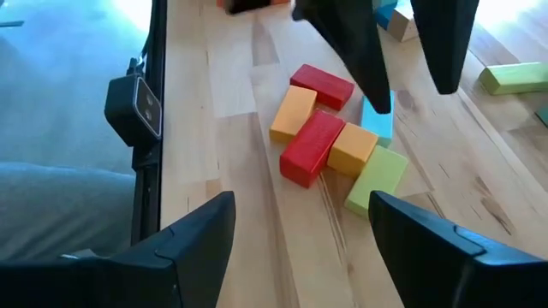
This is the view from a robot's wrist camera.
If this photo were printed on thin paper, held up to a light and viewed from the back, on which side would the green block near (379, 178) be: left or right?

left

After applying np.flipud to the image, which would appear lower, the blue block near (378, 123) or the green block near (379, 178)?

the blue block

